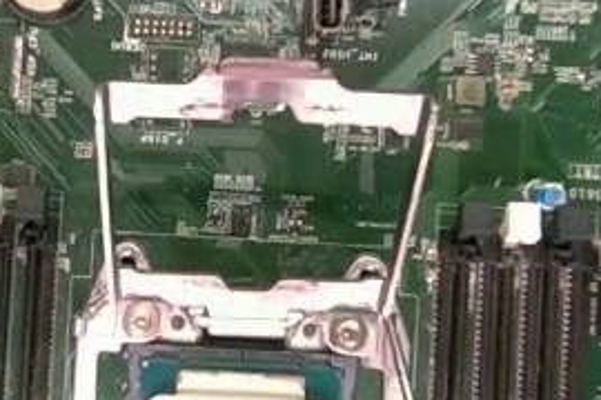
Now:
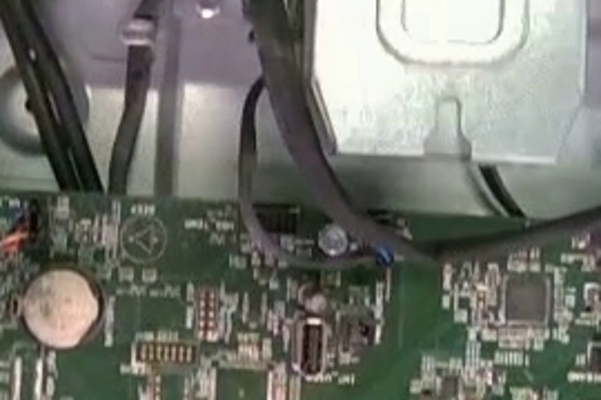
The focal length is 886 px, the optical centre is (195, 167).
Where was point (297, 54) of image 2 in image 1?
out of view
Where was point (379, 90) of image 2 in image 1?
out of view
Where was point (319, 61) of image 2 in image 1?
out of view
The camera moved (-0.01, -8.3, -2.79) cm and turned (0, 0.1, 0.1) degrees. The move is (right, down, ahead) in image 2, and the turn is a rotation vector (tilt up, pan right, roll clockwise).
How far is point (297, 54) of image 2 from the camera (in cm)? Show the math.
Same point in image 1: out of view, so can't triangulate
Depth by eye ≈ 17.0 cm
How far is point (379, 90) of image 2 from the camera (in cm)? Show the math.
Same point in image 1: out of view, so can't triangulate
Depth by eye ≈ 15.6 cm
